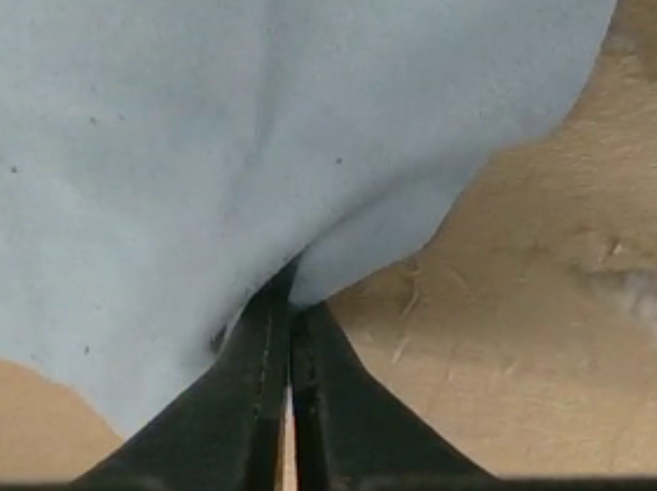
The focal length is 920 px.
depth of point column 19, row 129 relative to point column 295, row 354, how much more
23 mm
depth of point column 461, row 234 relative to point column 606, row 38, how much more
24 mm
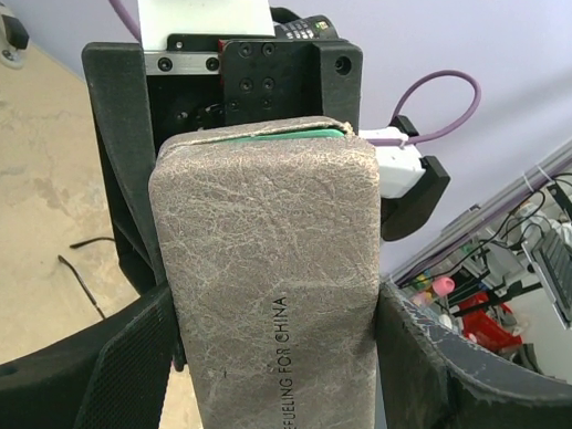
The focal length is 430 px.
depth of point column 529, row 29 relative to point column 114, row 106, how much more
560 mm
